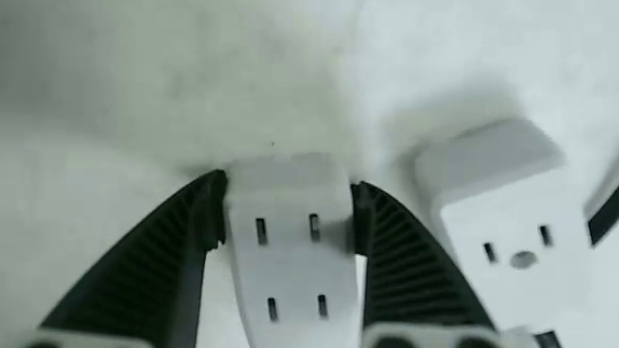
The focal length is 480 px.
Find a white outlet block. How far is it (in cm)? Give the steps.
Pixel: (287, 274)
Opposite edges: (232, 263), (353, 254)
Span in the image = sqrt((353 - 232)**2 + (263 - 254)**2) = 121 px
Real span ~ 3.1 cm
Distance from the camera = focal length * real span / span in the image = 480 * 3.1 / 121 = 12.3 cm
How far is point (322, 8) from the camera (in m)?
0.11
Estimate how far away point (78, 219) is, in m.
0.14
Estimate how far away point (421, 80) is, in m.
0.12
